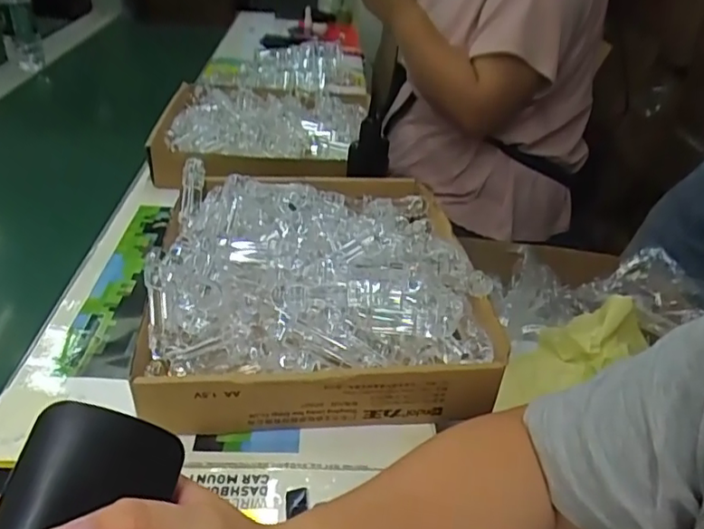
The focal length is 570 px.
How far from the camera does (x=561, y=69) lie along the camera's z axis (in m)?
0.762

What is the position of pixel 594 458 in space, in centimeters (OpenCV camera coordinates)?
(13.8, 11.1, 32.5)

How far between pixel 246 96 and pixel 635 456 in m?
0.773

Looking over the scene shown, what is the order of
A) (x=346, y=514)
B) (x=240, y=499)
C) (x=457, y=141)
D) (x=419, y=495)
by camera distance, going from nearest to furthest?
(x=346, y=514), (x=419, y=495), (x=240, y=499), (x=457, y=141)

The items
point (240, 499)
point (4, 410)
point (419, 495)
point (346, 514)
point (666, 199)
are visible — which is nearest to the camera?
point (346, 514)

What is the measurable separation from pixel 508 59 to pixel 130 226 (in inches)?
21.47

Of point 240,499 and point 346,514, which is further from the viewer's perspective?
point 240,499

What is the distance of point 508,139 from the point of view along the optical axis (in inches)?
35.58

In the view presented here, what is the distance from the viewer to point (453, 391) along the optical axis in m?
0.431

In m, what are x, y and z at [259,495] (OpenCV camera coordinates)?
(-0.063, 0.158, 0.388)

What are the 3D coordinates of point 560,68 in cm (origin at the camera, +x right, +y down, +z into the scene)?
(27.8, -26.2, 75.9)

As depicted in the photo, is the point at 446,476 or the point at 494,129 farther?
the point at 494,129

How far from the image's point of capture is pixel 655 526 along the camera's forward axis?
305 mm

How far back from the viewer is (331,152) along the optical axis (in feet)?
2.593

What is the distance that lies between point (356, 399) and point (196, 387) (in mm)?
115

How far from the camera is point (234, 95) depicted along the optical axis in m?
0.910

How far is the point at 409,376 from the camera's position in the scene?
0.416 metres

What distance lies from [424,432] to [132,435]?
278 millimetres

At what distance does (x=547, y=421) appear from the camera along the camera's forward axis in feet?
1.175

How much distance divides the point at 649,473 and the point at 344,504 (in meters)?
0.163

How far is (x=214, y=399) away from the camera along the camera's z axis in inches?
15.94

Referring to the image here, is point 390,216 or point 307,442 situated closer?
point 307,442

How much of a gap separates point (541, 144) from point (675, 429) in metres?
0.688
